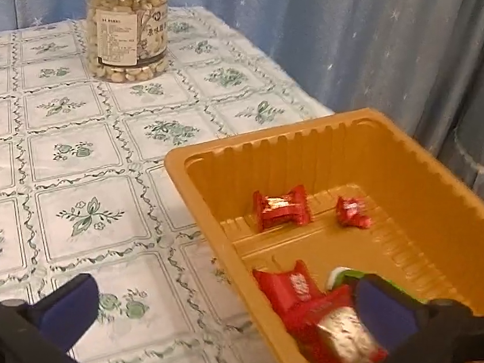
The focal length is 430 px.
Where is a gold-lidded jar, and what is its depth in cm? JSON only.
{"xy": [126, 6], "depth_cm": 44.3}
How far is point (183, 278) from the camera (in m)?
0.303
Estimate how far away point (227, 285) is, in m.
0.303
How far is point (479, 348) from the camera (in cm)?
8.0
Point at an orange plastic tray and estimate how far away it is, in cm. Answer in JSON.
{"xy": [436, 240], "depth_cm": 32.7}
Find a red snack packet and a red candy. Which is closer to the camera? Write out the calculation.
Red snack packet: pixel (289, 206), depth ≈ 34.3 cm
Red candy: pixel (286, 289), depth ≈ 26.2 cm
Compare the depths: 26.2 < 34.3
Closer to the camera: red candy
